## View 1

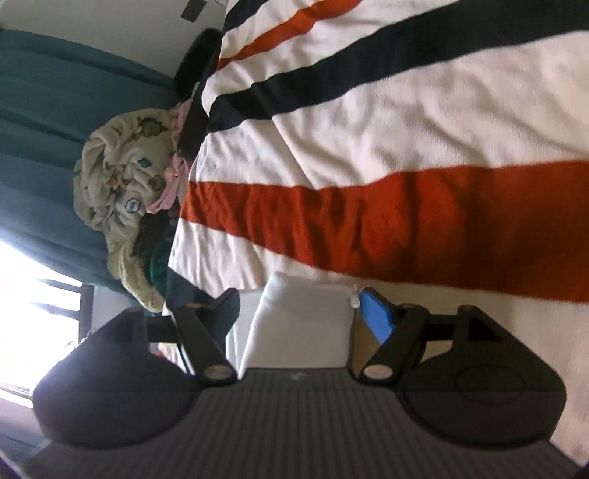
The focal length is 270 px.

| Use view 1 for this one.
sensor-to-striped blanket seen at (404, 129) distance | 21.2 cm |
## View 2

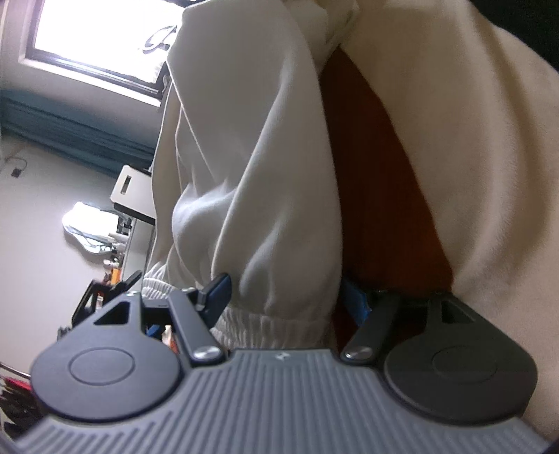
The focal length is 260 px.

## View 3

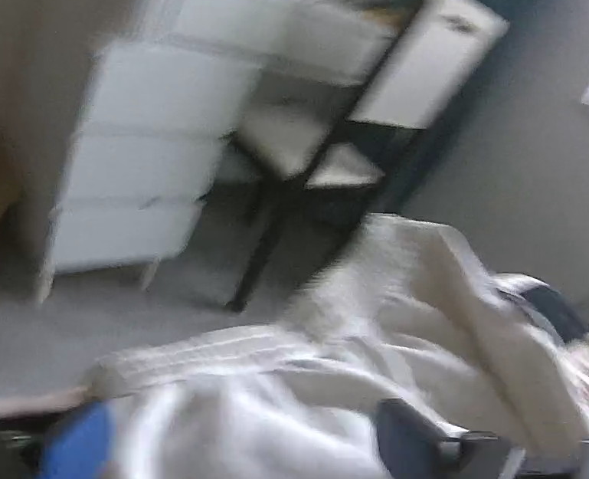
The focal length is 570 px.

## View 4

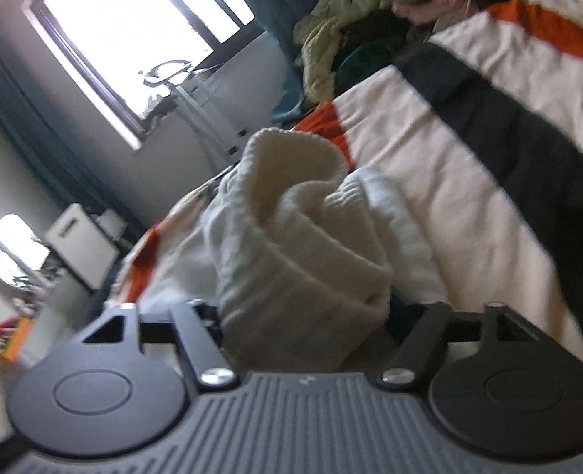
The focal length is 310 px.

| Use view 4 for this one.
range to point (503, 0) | 57.2 cm |
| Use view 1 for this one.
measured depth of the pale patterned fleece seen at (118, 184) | 111.6 cm |
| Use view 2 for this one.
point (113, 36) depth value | 120.8 cm |
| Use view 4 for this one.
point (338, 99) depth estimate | 51.2 cm |
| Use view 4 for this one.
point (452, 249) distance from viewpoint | 21.7 cm |
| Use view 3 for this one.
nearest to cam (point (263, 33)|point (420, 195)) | Point (263, 33) |
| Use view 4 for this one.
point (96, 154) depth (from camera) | 164.0 cm |
